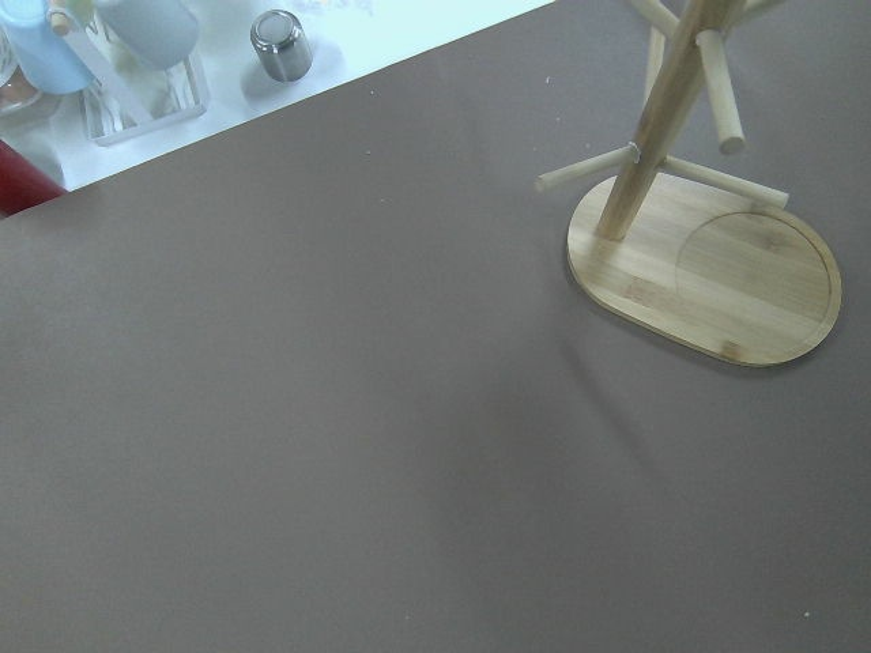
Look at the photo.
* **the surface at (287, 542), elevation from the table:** 0.0 centimeters
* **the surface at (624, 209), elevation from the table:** 6.4 centimeters
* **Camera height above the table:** 49.7 centimeters
